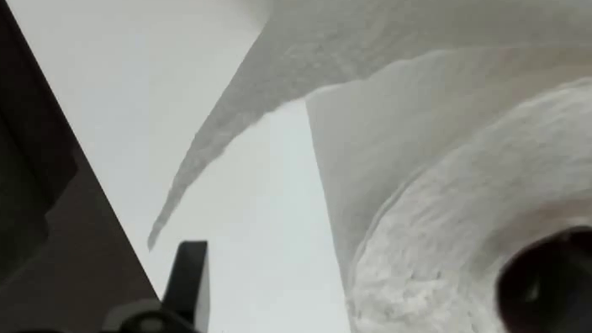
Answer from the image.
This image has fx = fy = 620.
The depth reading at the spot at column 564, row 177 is 14.6 cm.
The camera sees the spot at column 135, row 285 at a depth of 143.3 cm.
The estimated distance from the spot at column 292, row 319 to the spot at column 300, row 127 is 17.5 cm.
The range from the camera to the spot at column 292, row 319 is 51.8 cm.
